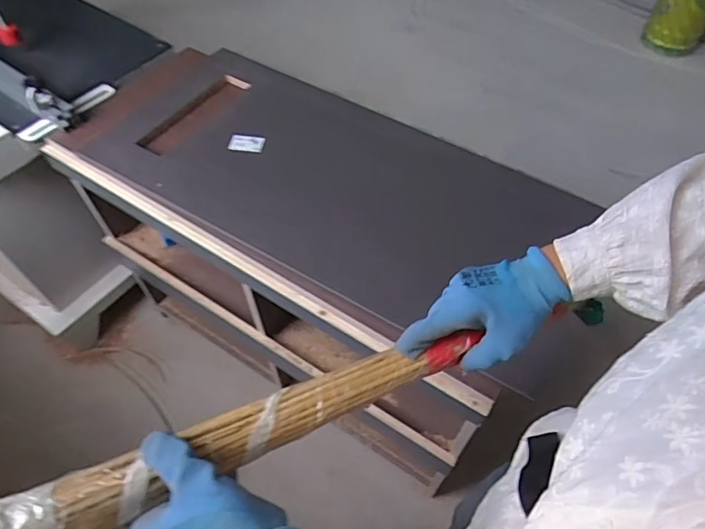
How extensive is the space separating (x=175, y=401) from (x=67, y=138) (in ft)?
2.647

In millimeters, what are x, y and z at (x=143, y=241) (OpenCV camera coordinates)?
(-539, -59, 1349)

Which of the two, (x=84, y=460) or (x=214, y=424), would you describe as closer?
(x=214, y=424)

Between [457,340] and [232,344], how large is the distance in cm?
114.5

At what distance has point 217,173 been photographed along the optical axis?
1.063 meters

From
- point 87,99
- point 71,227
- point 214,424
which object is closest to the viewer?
point 214,424

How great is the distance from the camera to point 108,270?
158.6 cm

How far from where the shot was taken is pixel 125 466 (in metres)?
0.403

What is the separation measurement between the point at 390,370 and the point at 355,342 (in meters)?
0.375

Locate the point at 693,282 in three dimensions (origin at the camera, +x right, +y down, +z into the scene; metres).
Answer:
(0.292, 0.015, 0.414)

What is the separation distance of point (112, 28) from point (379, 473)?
1.402 meters

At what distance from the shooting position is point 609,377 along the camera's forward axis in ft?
1.022

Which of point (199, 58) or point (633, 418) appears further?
point (199, 58)

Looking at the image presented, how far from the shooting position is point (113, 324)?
5.519ft

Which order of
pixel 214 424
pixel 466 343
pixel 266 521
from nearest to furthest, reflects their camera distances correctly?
pixel 266 521 < pixel 214 424 < pixel 466 343

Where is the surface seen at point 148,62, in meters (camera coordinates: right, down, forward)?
(-0.491, -0.487, 1.257)

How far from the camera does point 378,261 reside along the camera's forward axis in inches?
51.75

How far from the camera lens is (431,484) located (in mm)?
1338

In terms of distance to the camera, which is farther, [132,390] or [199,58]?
[132,390]

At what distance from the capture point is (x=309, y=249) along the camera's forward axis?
129.3 centimetres

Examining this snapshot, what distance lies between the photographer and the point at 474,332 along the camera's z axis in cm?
46.6

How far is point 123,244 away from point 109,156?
35.4 cm

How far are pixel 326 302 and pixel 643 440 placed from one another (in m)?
0.623
